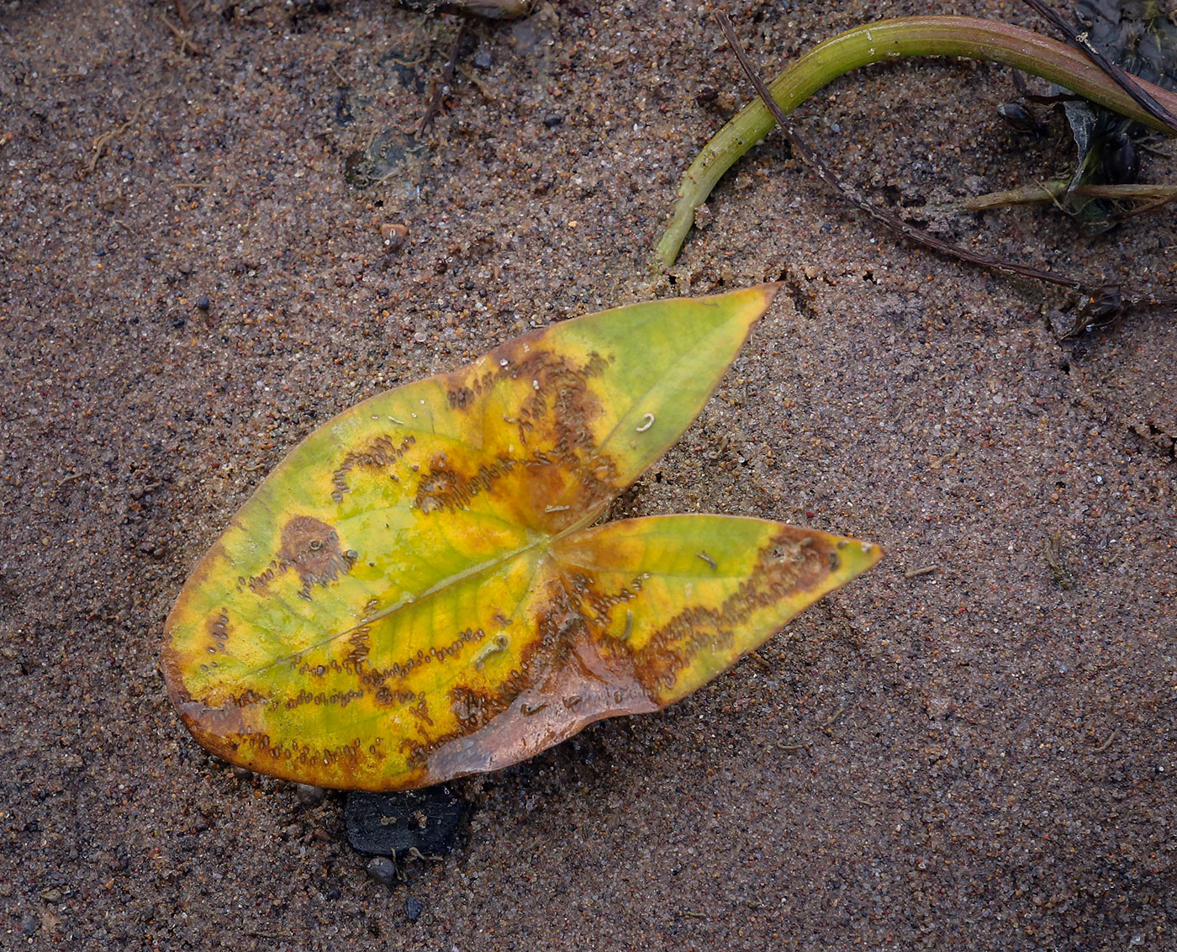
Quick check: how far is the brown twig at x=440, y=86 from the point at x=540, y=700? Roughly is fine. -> about 5 inches
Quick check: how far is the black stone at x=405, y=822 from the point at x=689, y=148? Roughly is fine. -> about 5 inches
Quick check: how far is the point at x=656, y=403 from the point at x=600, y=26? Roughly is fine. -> about 3 inches
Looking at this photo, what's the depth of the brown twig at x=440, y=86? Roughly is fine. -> about 10 inches
